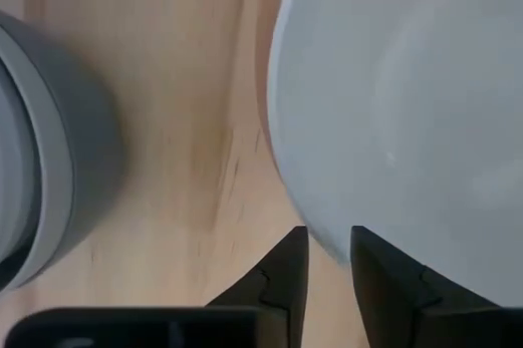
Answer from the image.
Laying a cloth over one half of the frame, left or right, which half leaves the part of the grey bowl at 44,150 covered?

Left

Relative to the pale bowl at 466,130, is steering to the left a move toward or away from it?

Away from

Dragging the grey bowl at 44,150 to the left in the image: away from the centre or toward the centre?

Away from the centre

